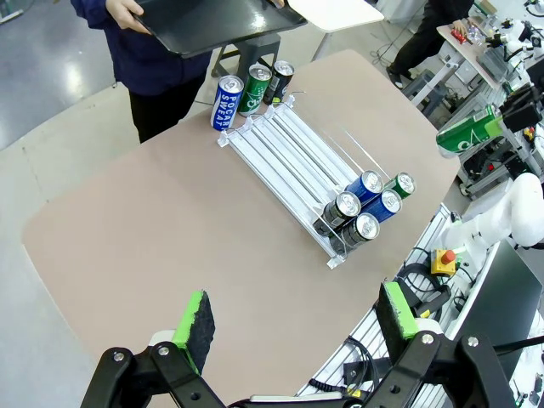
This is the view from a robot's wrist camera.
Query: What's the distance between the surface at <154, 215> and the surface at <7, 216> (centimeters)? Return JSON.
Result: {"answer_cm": 131.0}
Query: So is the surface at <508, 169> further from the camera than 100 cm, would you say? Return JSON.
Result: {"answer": true}
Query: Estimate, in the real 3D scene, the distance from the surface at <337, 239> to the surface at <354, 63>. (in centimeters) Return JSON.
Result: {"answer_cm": 69.7}
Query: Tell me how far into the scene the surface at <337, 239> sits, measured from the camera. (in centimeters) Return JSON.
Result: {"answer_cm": 62.2}
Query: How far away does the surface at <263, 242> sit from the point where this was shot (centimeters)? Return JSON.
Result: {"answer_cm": 61.7}
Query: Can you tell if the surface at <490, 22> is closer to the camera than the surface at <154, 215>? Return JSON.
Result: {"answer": false}
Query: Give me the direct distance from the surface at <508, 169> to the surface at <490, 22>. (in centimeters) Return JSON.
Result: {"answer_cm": 176.7}
